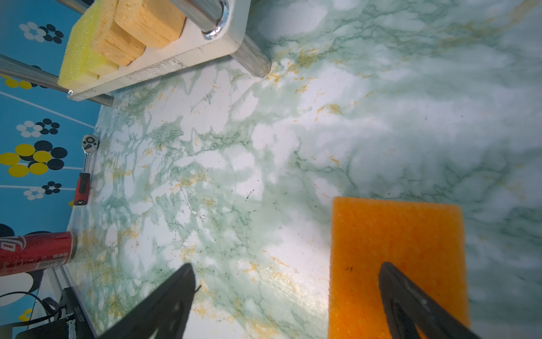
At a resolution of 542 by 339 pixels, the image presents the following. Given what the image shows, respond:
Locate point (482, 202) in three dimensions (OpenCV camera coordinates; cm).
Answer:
(11.0, 2.0, 10.6)

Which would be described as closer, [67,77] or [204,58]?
[204,58]

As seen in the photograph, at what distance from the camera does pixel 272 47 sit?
208 millimetres

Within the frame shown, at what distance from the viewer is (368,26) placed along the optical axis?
0.512 ft

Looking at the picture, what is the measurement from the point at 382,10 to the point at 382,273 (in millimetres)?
178

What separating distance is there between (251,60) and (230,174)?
0.367ft

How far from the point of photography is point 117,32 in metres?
0.20

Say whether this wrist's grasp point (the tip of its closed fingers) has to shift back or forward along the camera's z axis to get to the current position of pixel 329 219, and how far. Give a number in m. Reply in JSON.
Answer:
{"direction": "forward", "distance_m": 0.053}

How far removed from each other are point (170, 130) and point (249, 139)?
16.7cm

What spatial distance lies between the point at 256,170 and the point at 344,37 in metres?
0.14

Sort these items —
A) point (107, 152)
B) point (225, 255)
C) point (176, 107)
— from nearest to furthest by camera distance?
point (225, 255)
point (176, 107)
point (107, 152)

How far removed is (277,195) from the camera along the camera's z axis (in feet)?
0.57

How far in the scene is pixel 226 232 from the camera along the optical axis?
199mm

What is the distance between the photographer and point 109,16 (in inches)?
7.96

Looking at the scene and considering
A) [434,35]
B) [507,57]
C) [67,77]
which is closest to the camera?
[507,57]

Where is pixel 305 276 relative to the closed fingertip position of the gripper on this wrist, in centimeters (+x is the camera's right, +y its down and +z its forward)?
(1.7, 3.3, 5.5)

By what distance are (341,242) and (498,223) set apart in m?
0.08

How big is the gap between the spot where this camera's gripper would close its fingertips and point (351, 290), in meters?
0.05

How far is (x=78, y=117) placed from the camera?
51.2 centimetres

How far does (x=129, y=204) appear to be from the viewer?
32.3 cm

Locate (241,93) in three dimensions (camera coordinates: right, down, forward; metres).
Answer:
(-0.051, -0.077, 0.221)

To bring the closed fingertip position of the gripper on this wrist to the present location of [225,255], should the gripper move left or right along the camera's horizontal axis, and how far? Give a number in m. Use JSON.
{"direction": "left", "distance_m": 0.061}

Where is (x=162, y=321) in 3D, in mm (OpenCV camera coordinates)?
(-50, 60, 77)

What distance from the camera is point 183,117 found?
0.28m

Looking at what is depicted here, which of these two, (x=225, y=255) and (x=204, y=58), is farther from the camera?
(x=225, y=255)

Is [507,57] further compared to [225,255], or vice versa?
[225,255]

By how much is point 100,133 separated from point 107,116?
43mm
